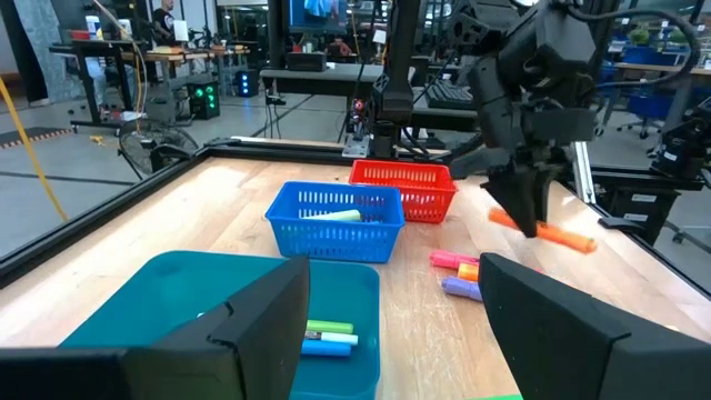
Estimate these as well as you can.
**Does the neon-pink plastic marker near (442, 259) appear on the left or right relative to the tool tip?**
For alignment with the neon-pink plastic marker near (442, 259), the direction of travel is right.

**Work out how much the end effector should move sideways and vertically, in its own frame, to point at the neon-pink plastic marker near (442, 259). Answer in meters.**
To center the neon-pink plastic marker near (442, 259) on the tool axis, the gripper moves 0.087 meters right and 0.148 meters down.

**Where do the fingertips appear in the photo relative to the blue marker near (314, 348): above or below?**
The fingertips appear above the blue marker near (314, 348) in the photo.

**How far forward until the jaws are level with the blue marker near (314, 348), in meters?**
To be level with the blue marker near (314, 348), the gripper must still advance 0.126 meters.

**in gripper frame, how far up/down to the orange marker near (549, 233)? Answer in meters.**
In the end effector's frame, the vertical correction needed to align with the orange marker near (549, 233) is 0.111 meters down.

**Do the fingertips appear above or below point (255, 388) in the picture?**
The fingertips appear above point (255, 388) in the picture.

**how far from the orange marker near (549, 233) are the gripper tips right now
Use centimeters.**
Measured at the fingertips, my distance to the orange marker near (549, 233) is 34.9 centimeters.

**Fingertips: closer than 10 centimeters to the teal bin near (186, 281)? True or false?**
False

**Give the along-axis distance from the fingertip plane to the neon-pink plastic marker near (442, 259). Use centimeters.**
Projected onto the approach axis, the distance from the fingertips to the neon-pink plastic marker near (442, 259) comes to 27.4 centimeters.

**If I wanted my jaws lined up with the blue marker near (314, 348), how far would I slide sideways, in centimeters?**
Seen from the wrist camera, the blue marker near (314, 348) is offset from the fingertips by 4.4 centimeters left.

